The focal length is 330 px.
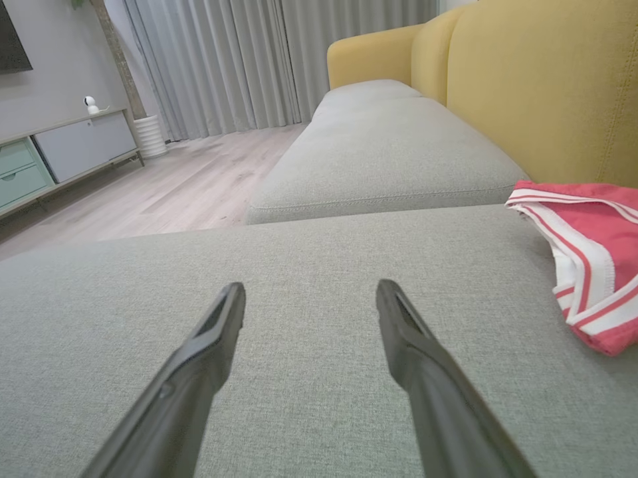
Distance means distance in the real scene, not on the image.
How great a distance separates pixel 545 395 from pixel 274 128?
3.694 meters

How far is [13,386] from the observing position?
0.789 ft

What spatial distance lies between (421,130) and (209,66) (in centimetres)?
344.2

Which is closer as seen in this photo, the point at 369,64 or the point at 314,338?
the point at 314,338

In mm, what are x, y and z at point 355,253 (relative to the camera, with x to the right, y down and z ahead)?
(37, 16, 337)

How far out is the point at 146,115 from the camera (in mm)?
3327

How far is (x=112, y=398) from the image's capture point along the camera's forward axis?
0.217m

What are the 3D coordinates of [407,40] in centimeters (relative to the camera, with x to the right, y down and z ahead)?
(63.2, -142.1, 245.7)

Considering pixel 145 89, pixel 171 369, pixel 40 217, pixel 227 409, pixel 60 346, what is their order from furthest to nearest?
pixel 145 89
pixel 40 217
pixel 60 346
pixel 227 409
pixel 171 369

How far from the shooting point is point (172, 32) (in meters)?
3.427

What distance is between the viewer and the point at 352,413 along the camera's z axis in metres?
0.186

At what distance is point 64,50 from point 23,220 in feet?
4.786

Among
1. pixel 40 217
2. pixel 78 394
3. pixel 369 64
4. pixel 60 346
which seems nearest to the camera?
pixel 78 394

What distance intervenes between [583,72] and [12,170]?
8.455 feet

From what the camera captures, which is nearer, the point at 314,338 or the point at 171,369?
the point at 171,369

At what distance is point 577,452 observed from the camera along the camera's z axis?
15.5 centimetres

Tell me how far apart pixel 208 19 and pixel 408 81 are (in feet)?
7.200

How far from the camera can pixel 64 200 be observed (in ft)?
7.749

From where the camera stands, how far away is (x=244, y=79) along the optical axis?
3580 mm

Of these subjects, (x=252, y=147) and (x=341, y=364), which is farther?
(x=252, y=147)

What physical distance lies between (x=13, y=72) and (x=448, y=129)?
2.815 meters

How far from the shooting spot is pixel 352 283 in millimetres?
289

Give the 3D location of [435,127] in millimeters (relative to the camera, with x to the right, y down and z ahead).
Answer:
(288, -274, 843)
